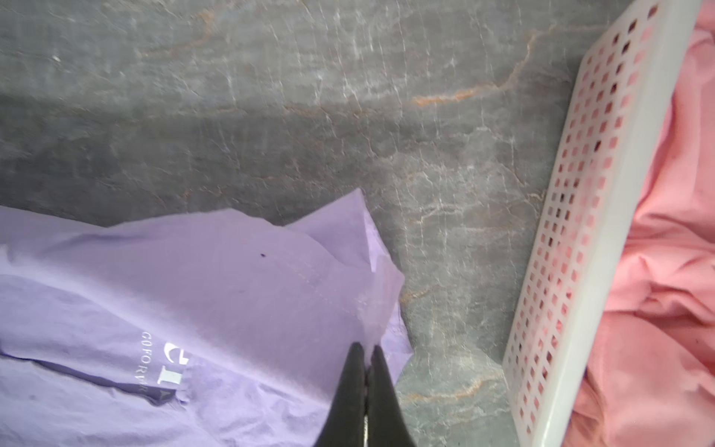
[request] How much distance separates the camera from the point at (x=652, y=63)? Roughly is fine.
[reply] 11 centimeters
[request] Kindly provide the distance between the point at (x=590, y=365) and the white perforated basket at (x=581, y=232). Roughly is fine.
[reply] 8 centimeters
[request] Nearer to camera: the point at (x=590, y=365), or the point at (x=518, y=192)?
[reply] The point at (x=590, y=365)
[request] Need to know the nearer one: the point at (x=217, y=139) or the white perforated basket at (x=581, y=232).
[reply] The white perforated basket at (x=581, y=232)
[request] For this image, determine the depth of the point at (x=98, y=387). Roughly is fine.
[reply] 25 centimeters
[request] Which is the more distant of the point at (x=362, y=424) and the point at (x=496, y=234)?
[reply] The point at (x=496, y=234)
[request] How far would I have to move to get from the point at (x=652, y=63) to the point at (x=362, y=424) in a straight line? Roughly is fine.
[reply] 18 centimeters
